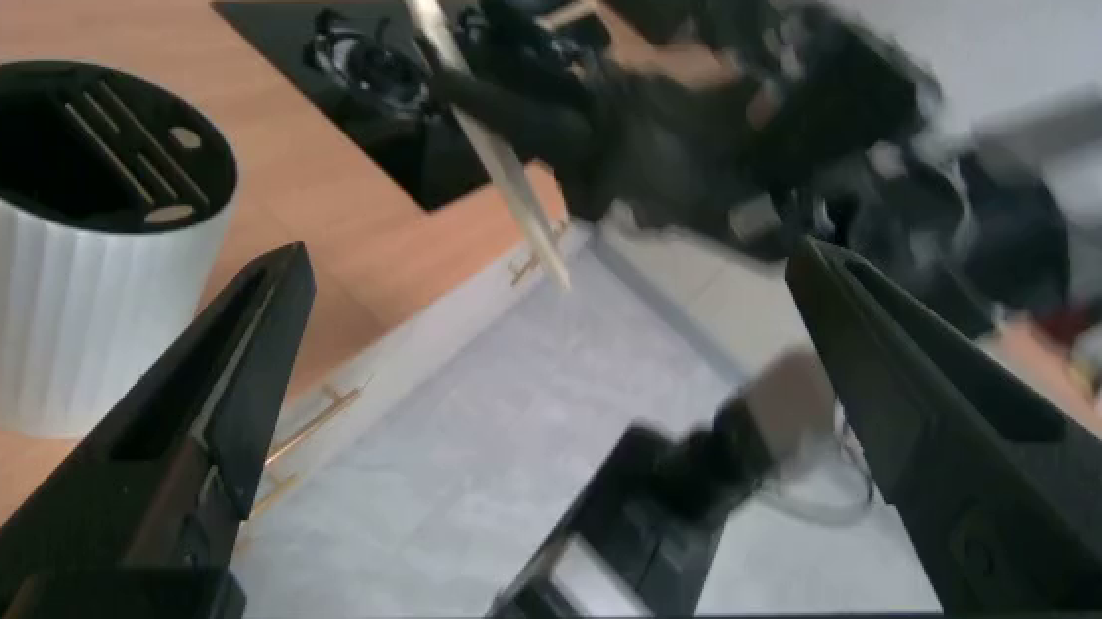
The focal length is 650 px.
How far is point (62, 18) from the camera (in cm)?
67.4
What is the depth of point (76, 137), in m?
0.34
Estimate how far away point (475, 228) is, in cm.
86.9
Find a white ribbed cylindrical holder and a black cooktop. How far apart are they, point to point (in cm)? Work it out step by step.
White ribbed cylindrical holder: pixel (54, 264), depth ≈ 30.4 cm
Black cooktop: pixel (370, 72), depth ≈ 94.3 cm
Difference across the image ≈ 30.8 cm
Depth difference = 94.3 − 30.4 = 63.9 cm
Total distance = √(difference across the image² + depth difference²) = √(30.8² + 63.9²) = 70.9 cm
